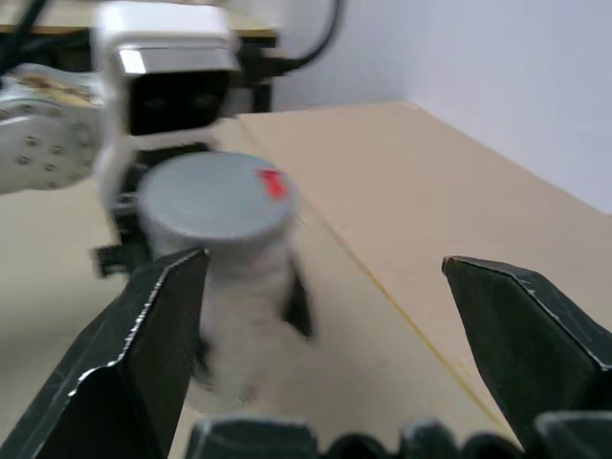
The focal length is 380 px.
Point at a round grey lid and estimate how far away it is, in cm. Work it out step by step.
Location: (207, 198)
Edges: (139, 198), (295, 198)
Apparent span = 295 - 139 = 156 px
True span ≈ 5.2 cm
Depth = focal length * true span / apparent span = 380 * 5.2 / 156 = 12.7 cm
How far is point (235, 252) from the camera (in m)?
0.114
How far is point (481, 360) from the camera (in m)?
0.085
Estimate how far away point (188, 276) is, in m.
0.086
